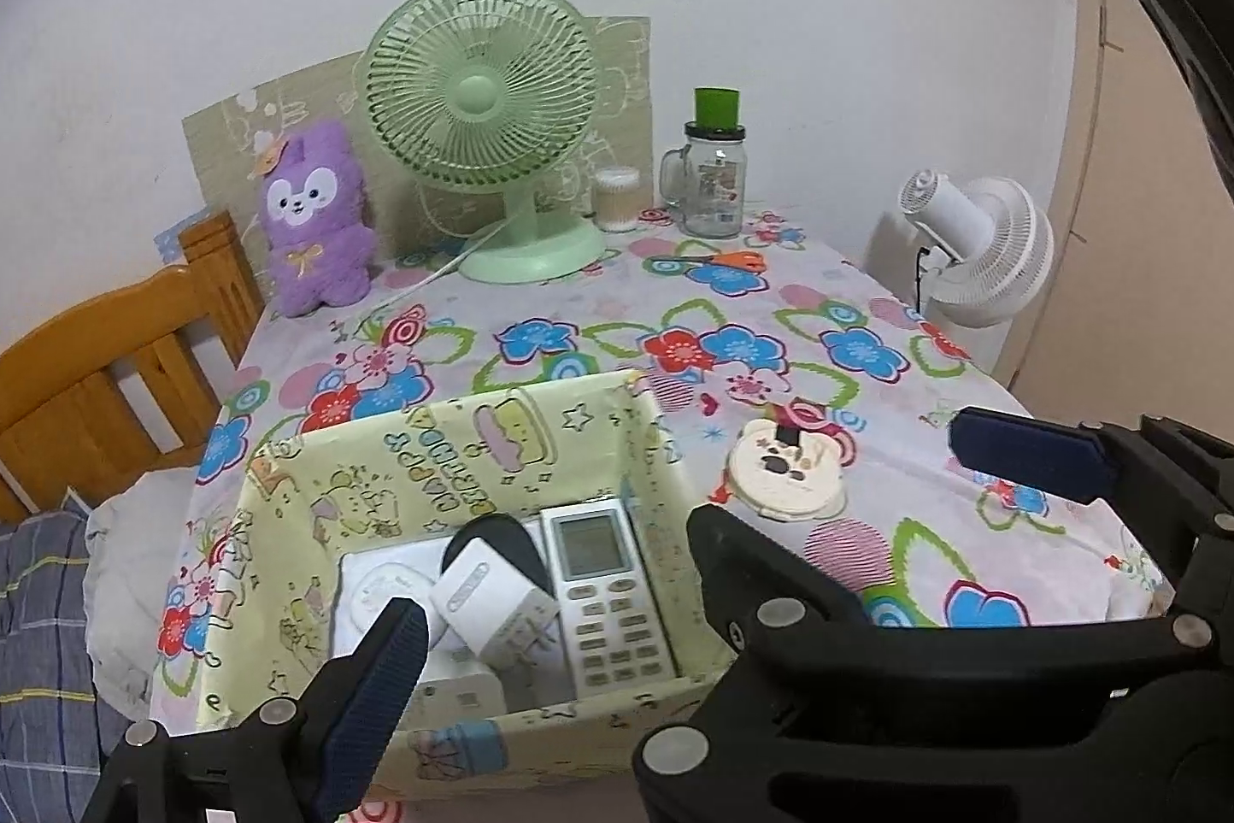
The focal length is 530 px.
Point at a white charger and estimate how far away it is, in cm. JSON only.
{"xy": [488, 602], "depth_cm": 21.3}
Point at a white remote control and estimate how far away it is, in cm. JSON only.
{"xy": [612, 626], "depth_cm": 22.7}
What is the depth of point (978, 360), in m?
1.114
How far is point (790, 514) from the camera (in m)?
0.293
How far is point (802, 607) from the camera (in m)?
0.069
